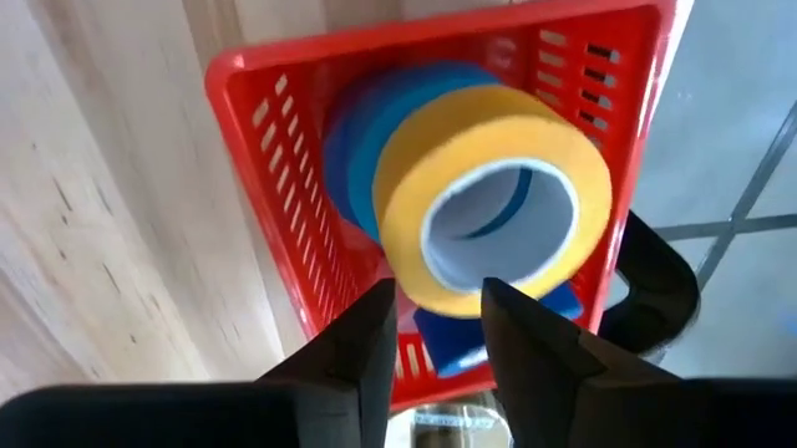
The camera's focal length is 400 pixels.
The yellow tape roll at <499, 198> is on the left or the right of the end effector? right
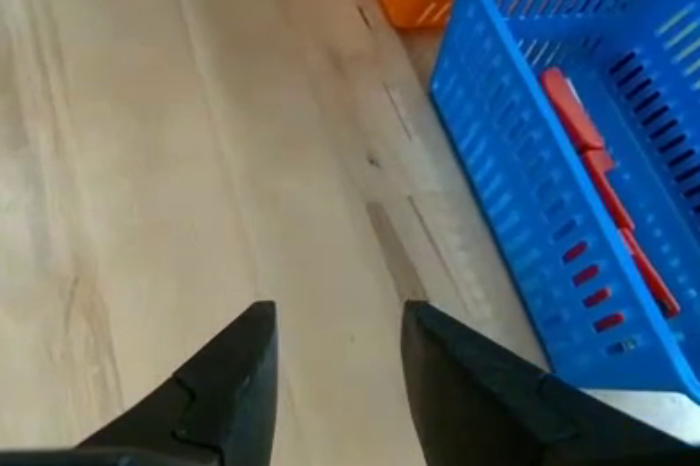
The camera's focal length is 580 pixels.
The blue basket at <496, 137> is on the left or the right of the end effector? right
